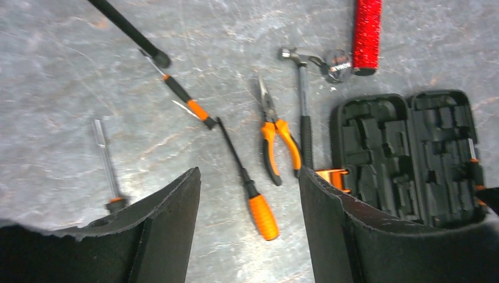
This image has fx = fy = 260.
How far away is the hammer from the hand's fingertips in mm? A rough figure will do. Digits only.

295

Should you shift left or right to be lined up with the case at (402, 141)?

right

In which direction and by how much should the end effector translate sideways to align with the pliers in mm? A rough figure will do. Digits only. Positive means left.

-36

How far left or right should I steer the arm to line up with the short screwdriver at (173, 85) in mm? A rough figure will do. Digits only. Count left as positive.

104

How much reach is still needed along the approach axis to get level with the pliers in mm? A rough figure will do. Digits only.

177

